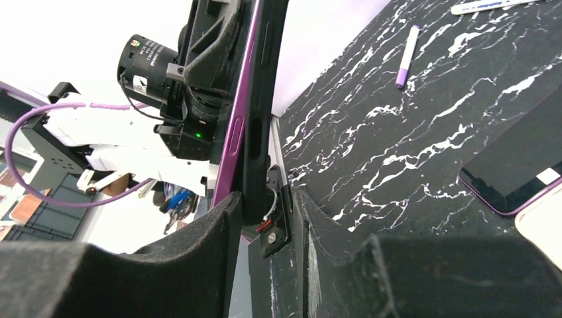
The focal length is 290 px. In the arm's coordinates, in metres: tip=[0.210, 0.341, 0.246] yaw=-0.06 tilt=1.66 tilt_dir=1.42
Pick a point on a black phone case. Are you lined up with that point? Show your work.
Black phone case: pixel (265, 79)
Where the gripper would land if lowered vertically: (266, 195)
Error right in the image ≈ 0.043 m
Error up in the image ≈ 0.016 m
Image right, in the arm's axes = (cos(yaw), sin(yaw)) = (cos(-0.06), sin(-0.06)) = (0.998, -0.060)
Image up, in the arm's axes = (-sin(yaw), cos(yaw)) = (0.060, 0.998)
Move = error right × image right + error up × image up = 0.043 × (0.998, -0.060) + 0.016 × (0.060, 0.998) = (0.044, 0.013) m
New position = tip + move = (0.210, 0.341) + (0.044, 0.013) = (0.254, 0.354) m
Distance to move = √(0.044² + 0.013²) = 0.046 m
Lined up (within 0.02 m)? 0.046 ≥ 0.02, so no
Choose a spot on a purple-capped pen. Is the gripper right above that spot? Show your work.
Purple-capped pen: pixel (406, 55)
Where the gripper would land if lowered vertically: (266, 195)
Error right in the image ≈ 0.092 m
Error up in the image ≈ 0.351 m
Image right, in the arm's axes = (cos(yaw), sin(yaw)) = (cos(-0.06), sin(-0.06)) = (0.998, -0.060)
Image up, in the arm's axes = (-sin(yaw), cos(yaw)) = (0.060, 0.998)
Move = error right × image right + error up × image up = 0.092 × (0.998, -0.060) + 0.351 × (0.060, 0.998) = (0.113, 0.345) m
New position = tip + move = (0.210, 0.341) + (0.113, 0.345) = (0.323, 0.686) m
Distance to move = √(0.113² + 0.345²) = 0.363 m
Lined up (within 0.02 m)? 0.363 ≥ 0.02, so no
